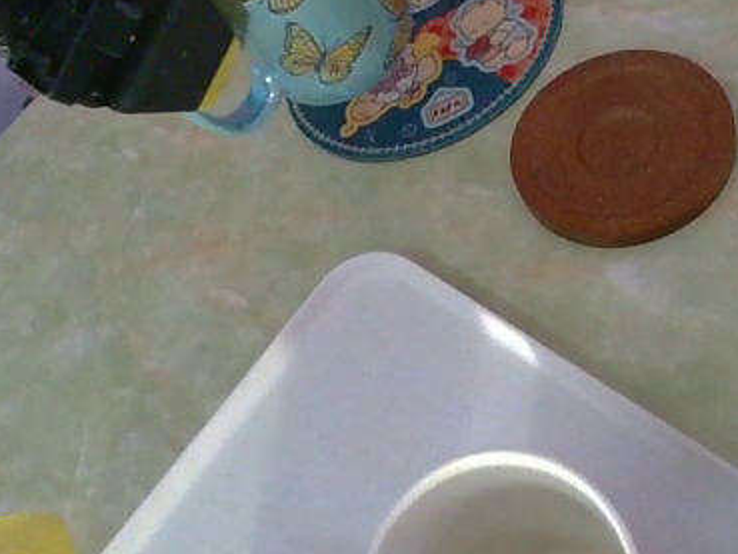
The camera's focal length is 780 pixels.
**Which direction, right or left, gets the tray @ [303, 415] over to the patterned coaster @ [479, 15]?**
Right.

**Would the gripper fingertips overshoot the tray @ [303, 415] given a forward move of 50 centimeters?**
Yes.

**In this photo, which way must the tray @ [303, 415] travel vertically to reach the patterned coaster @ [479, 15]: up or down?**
Up.

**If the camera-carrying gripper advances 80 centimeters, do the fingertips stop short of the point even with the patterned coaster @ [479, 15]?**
No.

